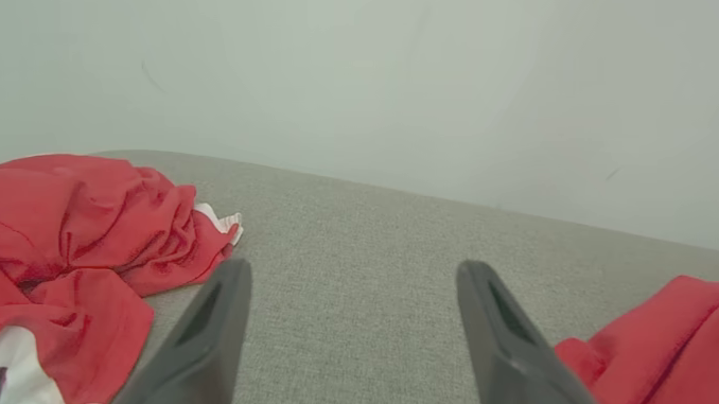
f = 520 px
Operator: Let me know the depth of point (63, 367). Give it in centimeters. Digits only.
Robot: 21.4
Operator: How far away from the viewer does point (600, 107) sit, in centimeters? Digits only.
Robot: 62.8
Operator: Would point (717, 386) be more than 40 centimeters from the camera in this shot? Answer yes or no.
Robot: no
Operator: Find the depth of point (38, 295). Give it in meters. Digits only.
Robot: 0.242
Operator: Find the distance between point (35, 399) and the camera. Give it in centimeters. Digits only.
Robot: 20.1
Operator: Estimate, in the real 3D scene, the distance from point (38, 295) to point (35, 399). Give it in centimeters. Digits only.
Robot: 6.0
